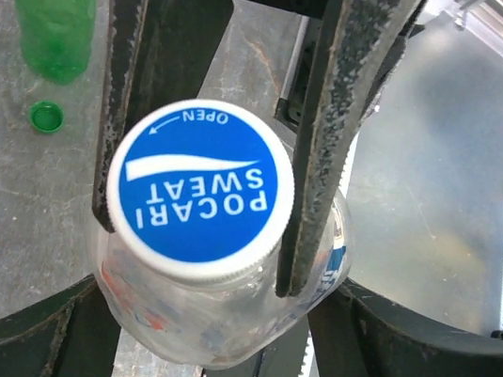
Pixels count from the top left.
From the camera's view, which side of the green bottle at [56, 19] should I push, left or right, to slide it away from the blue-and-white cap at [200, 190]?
right

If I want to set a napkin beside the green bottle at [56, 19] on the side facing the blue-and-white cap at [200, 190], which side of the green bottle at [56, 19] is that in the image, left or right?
right

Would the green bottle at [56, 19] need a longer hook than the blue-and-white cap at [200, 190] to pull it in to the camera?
yes

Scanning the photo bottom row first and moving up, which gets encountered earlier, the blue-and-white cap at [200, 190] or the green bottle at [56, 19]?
the blue-and-white cap

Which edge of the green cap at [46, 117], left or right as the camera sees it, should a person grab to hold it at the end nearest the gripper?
right

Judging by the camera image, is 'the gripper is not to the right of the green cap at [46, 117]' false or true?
false

